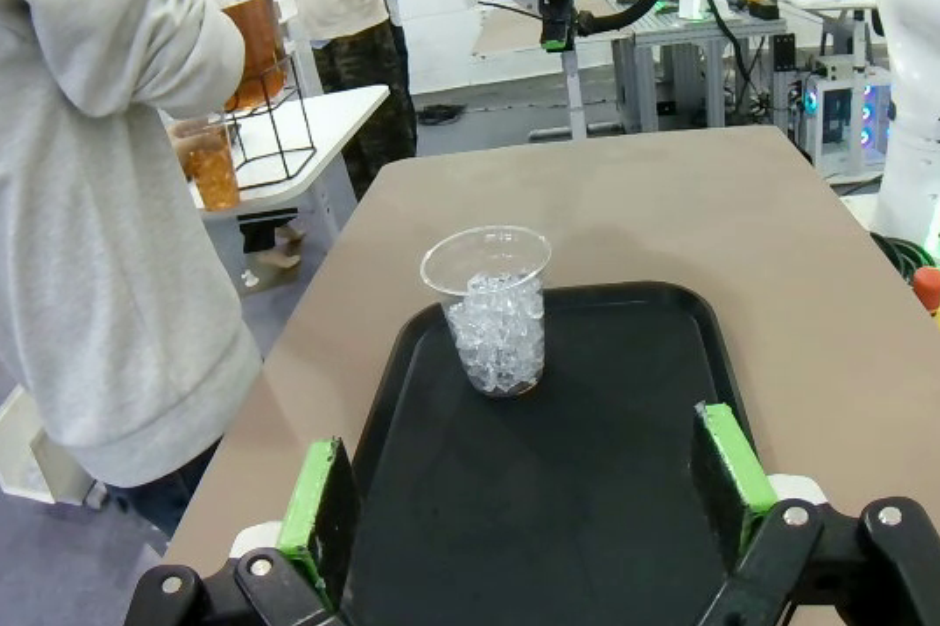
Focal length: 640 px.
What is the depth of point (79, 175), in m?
0.414
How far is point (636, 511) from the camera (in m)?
0.358
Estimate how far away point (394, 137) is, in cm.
234.3
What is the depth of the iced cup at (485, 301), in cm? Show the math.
Actual size ≈ 12.5 cm
Endpoints: (485, 228), (485, 394)
Apparent size = 394 - 228 = 166 px
Distance from the camera = focal length * actual size / apparent size = 640 * 12.5 / 166 = 48.2 cm
